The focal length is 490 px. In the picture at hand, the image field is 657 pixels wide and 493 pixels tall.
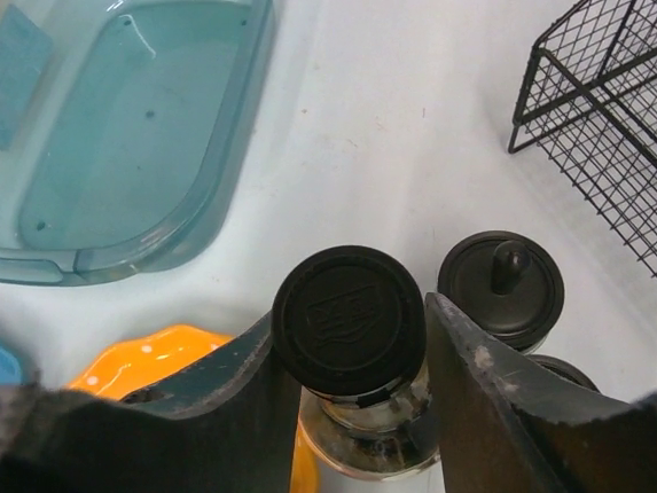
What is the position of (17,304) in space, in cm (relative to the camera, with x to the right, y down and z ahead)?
(-24.4, 4.6, 40.5)

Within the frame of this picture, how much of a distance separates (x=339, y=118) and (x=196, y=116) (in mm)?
132

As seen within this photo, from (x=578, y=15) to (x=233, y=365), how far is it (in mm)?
491

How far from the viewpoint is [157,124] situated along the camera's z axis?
0.461 m

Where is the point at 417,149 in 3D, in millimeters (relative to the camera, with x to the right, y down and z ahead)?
(75, -80, 406)

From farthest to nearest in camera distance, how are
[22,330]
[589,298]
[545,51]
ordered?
[22,330] → [589,298] → [545,51]

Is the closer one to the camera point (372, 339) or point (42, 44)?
point (372, 339)

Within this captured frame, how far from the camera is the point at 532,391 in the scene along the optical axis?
0.075 m

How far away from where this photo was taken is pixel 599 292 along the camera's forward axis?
331 mm

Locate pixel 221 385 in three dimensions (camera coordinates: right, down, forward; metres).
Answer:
(-0.017, 0.023, 0.082)

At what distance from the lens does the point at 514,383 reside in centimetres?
7.9

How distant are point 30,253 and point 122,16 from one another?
31.9 cm

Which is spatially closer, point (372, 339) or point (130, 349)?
point (372, 339)

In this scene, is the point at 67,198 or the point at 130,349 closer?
the point at 130,349

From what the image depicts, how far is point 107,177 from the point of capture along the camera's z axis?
444 millimetres

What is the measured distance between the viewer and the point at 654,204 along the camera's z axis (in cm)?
35.0

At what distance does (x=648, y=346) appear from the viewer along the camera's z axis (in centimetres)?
31.1

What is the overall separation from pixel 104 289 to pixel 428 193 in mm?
265

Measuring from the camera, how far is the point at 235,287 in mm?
380

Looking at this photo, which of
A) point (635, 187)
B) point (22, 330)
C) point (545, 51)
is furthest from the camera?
point (22, 330)

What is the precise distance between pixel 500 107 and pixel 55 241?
39.0 cm

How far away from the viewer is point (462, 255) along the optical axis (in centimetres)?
25.1

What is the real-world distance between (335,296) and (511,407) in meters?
0.041
